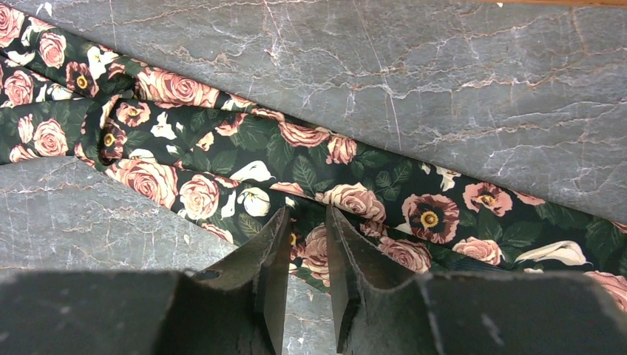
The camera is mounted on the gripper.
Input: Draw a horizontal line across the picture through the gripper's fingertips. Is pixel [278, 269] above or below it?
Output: Below
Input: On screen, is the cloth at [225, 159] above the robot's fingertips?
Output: Yes
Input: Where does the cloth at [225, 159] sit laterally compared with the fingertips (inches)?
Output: Left 1.6 in
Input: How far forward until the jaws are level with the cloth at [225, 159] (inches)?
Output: Around 0.9 in
